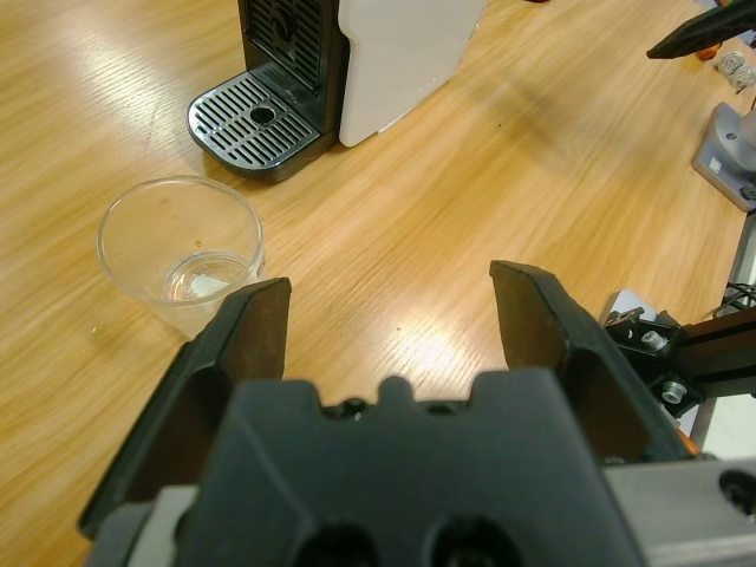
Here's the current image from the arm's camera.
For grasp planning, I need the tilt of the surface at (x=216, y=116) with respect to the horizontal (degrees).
2
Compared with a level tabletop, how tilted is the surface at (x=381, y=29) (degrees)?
90
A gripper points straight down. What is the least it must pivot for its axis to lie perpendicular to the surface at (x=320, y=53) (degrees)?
87
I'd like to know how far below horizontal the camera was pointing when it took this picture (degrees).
63
